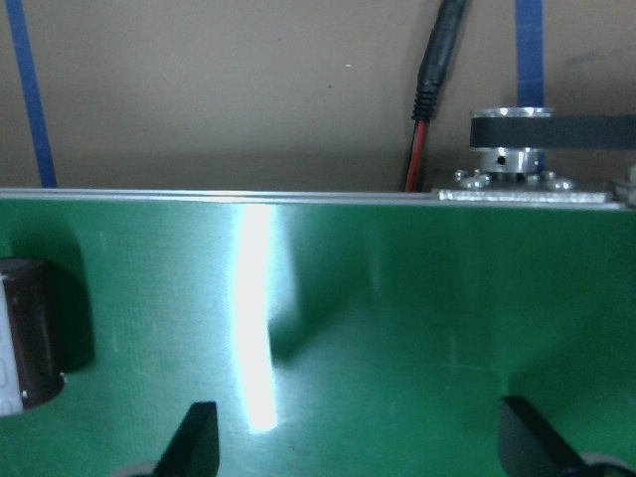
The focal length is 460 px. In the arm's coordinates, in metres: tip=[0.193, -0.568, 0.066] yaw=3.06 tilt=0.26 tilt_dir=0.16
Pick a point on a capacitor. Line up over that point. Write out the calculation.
Capacitor: pixel (32, 377)
Going straight down, the gripper lands at: (355, 408)
Gap right in the picture ≈ -0.117 m
Gap up in the picture ≈ 0.008 m
Picture right, in the arm's axes = (cos(yaw), sin(yaw)) = (cos(3.06), sin(3.06)) = (-0.997, 0.082)
Picture up, in the arm's axes = (-sin(yaw), cos(yaw)) = (-0.082, -0.997)
Move = gap right × picture right + gap up × picture up = -0.117 × (-0.997, 0.082) + 0.008 × (-0.082, -0.997) = (0.116, -0.018) m
Target = tip + move = (0.193, -0.568) + (0.116, -0.018) = (0.309, -0.586) m
Length of the move = √(0.116² + (-0.018)²) = 0.117 m
Lined up to begin with (within 0.02 m)? 0.117 ≥ 0.02, so no
